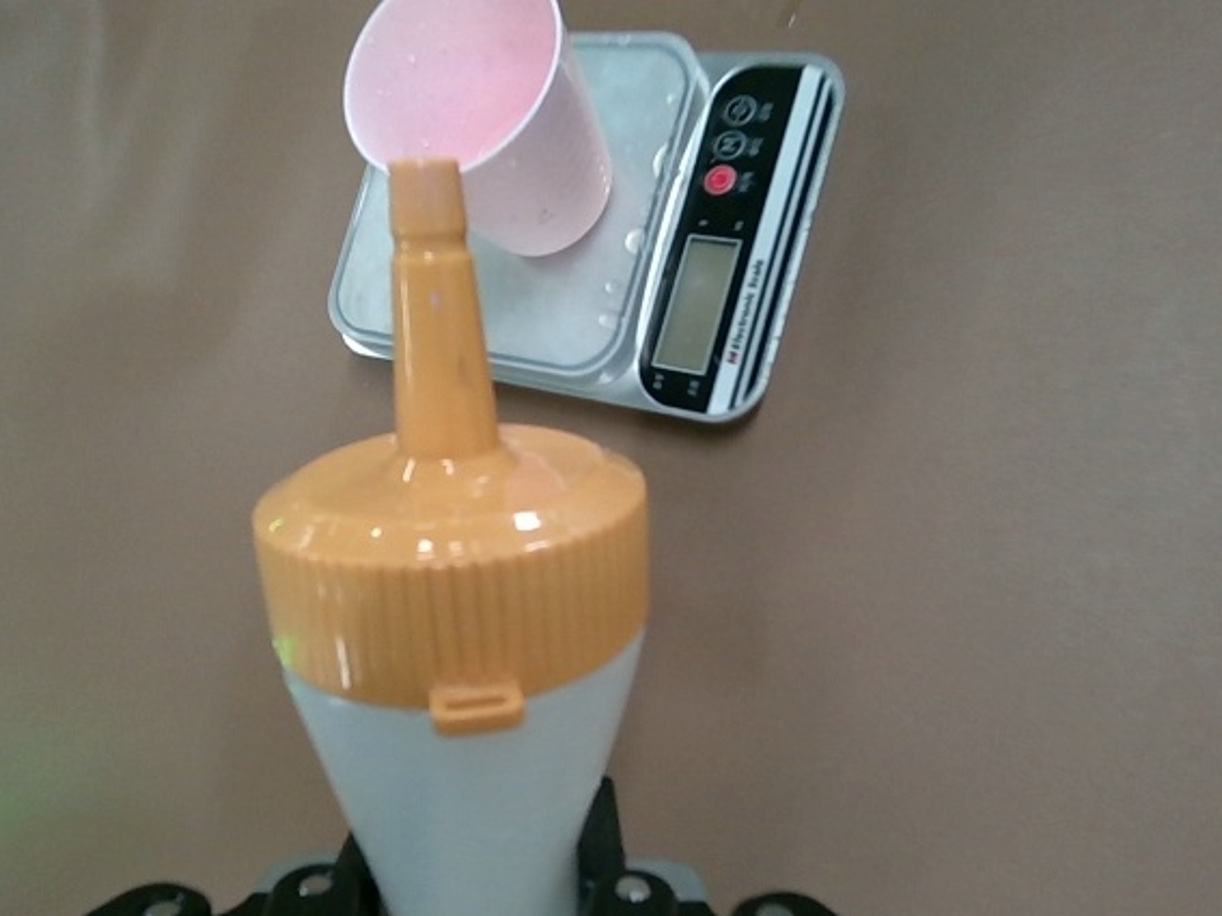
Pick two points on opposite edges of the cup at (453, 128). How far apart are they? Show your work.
True size: about 8.5 cm
Endpoints: (348, 128), (598, 128)
Size in the image = 598 - 348 = 250 px
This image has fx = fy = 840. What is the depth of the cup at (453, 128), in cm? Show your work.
Distance = focal length * true size / size in the image = 840 * 8.5 / 250 = 28.6 cm
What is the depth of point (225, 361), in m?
0.45
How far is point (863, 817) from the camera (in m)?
0.30
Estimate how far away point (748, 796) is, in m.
0.31
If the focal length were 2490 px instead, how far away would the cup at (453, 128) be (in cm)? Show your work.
Distance = focal length * true size / size in the image = 2490 * 8.5 / 250 = 84.7 cm
